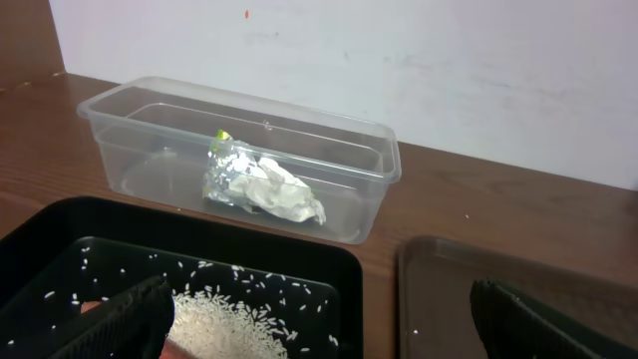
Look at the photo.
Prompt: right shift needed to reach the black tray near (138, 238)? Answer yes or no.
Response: no

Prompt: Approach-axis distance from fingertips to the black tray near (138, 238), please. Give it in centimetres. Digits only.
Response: 17.1

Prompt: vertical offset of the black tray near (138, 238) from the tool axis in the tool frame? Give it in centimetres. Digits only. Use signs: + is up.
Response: -10.7

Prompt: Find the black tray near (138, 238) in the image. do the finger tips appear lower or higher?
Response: lower

